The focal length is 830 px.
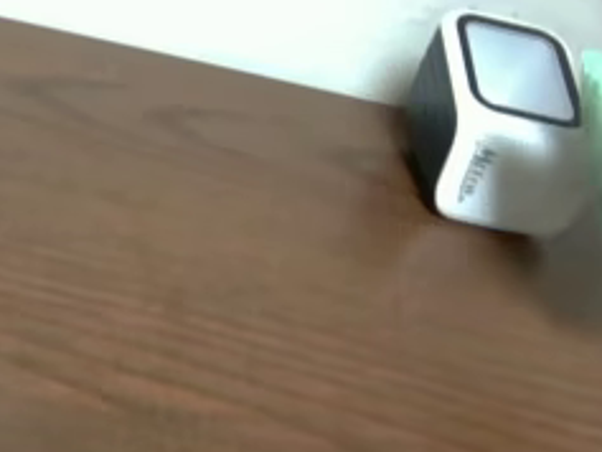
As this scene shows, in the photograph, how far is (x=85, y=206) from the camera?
0.406 metres

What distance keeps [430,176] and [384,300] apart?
12.2cm

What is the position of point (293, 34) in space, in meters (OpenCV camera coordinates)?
(-0.009, -0.133, 0.601)

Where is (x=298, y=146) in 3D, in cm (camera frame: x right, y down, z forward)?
(-0.4, -5.0, 53.6)

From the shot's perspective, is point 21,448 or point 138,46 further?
point 138,46

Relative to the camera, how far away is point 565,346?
44.8cm

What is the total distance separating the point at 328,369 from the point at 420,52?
320mm

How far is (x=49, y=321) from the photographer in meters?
0.329

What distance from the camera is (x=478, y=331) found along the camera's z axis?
17.02 inches

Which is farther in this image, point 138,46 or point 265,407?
point 138,46

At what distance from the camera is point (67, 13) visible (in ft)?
1.868

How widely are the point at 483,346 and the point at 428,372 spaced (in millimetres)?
44

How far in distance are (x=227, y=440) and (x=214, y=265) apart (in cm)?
11.1

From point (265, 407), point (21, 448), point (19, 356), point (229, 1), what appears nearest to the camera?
point (21, 448)

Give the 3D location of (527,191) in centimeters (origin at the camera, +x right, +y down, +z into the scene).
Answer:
(12.4, -1.8, 51.3)

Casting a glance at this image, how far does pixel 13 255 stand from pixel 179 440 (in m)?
0.119

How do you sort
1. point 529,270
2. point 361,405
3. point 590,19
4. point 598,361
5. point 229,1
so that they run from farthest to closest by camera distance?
1. point 590,19
2. point 229,1
3. point 529,270
4. point 598,361
5. point 361,405

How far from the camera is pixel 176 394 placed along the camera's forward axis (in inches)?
12.66

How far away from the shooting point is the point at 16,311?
1.070 ft

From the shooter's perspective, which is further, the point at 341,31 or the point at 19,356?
the point at 341,31

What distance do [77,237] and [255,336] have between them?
0.316 ft

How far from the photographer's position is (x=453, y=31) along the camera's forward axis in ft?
1.763

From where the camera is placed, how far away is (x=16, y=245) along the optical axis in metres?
0.362
